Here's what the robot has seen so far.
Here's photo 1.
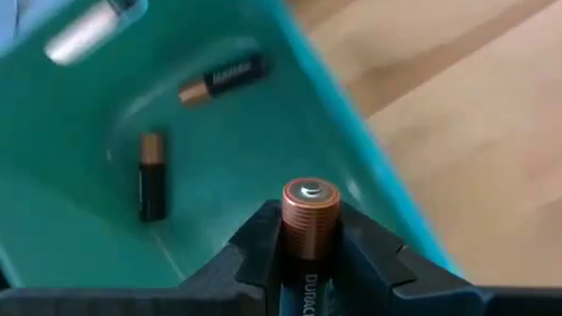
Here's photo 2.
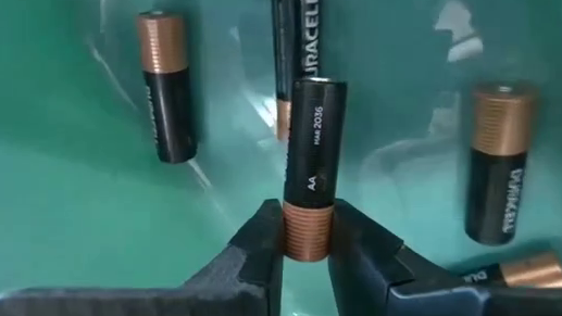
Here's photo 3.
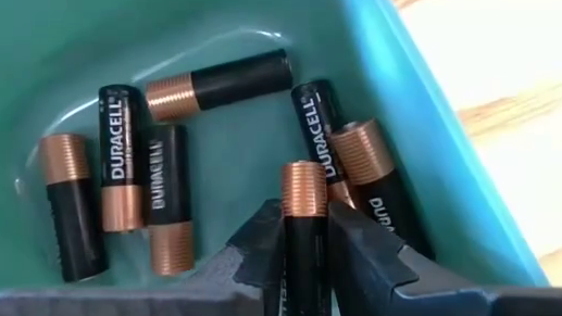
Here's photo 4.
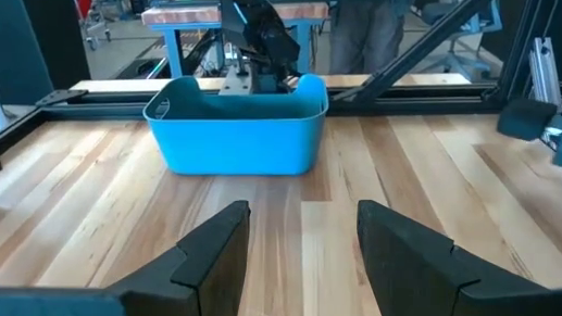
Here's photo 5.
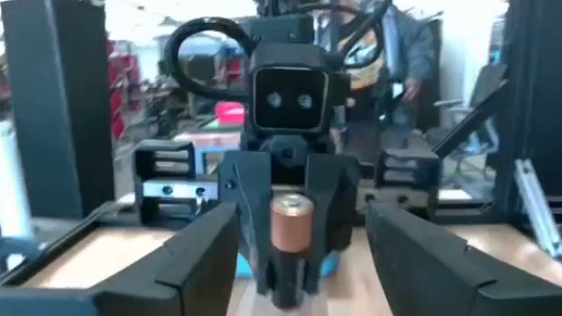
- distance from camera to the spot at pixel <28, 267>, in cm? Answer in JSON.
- {"result_cm": 48.6}
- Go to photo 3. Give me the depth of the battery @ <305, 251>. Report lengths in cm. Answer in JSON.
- {"result_cm": 9.3}
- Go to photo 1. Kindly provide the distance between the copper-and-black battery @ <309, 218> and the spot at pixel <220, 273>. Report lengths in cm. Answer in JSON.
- {"result_cm": 2.6}
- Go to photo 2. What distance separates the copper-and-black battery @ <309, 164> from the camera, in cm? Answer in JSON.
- {"result_cm": 8.6}
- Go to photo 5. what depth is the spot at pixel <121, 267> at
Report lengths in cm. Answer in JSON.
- {"result_cm": 50.4}
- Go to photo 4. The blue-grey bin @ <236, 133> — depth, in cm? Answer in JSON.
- {"result_cm": 36.6}
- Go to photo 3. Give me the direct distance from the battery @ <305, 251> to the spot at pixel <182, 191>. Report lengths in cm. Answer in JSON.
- {"result_cm": 4.6}
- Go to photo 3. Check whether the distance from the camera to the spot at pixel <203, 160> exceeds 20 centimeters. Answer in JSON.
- {"result": false}
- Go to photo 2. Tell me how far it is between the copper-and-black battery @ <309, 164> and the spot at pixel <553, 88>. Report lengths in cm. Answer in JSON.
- {"result_cm": 6.8}
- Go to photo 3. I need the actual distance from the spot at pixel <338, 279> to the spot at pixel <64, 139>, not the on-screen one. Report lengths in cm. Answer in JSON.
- {"result_cm": 9.6}
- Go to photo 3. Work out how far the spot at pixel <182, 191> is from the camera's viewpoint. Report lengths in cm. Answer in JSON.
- {"result_cm": 11.4}
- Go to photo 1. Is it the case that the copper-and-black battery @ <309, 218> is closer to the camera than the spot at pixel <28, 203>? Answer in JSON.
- {"result": true}
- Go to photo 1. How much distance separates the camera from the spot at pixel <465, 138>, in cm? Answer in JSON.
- {"result_cm": 18.6}
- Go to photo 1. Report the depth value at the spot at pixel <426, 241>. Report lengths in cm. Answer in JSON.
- {"result_cm": 15.6}
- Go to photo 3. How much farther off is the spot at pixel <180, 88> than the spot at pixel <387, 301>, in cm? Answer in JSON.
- {"result_cm": 5.3}
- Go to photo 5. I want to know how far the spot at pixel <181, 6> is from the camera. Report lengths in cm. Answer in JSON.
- {"result_cm": 490.1}
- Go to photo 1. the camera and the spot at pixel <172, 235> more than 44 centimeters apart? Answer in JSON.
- {"result": false}
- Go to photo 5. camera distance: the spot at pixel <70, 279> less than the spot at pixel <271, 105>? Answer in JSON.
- {"result": false}
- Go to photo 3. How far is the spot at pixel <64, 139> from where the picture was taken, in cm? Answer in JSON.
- {"result_cm": 11.4}
